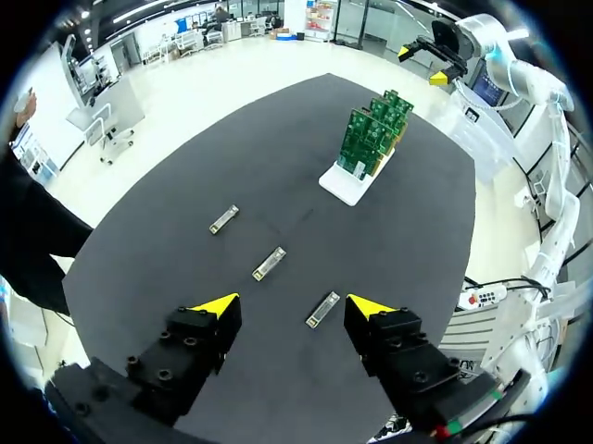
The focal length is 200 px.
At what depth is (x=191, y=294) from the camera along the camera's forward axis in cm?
24.6

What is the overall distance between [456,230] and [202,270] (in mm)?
505

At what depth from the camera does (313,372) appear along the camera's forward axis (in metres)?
0.21

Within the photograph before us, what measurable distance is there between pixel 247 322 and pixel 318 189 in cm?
24.9

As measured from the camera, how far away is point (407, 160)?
41.2cm

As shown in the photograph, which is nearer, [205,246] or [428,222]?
[205,246]

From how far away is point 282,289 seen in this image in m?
0.26

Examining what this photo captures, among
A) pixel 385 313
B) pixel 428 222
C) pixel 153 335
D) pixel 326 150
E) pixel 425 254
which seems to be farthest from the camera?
pixel 326 150

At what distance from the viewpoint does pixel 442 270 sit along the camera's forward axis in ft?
0.94

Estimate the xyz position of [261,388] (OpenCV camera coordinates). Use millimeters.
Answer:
(-50, 222, 193)

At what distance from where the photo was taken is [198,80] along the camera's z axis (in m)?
0.61

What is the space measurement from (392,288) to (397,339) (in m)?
0.24

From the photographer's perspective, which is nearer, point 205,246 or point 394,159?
point 205,246

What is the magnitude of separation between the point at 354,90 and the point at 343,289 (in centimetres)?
68.1

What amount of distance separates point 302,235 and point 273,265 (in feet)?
0.22

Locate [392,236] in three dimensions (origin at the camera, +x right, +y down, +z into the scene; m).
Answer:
(0.165, 0.019, 0.314)

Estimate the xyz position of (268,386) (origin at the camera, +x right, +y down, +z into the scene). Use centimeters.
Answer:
(-4.1, 21.9, 19.6)

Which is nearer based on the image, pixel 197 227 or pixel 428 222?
pixel 197 227

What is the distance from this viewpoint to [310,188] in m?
0.35

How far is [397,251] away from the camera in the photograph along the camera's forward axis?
30.1 centimetres

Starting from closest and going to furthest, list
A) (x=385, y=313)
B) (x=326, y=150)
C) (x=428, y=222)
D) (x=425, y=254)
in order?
(x=385, y=313) < (x=425, y=254) < (x=428, y=222) < (x=326, y=150)

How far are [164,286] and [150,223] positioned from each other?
0.419ft

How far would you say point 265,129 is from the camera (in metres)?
0.42
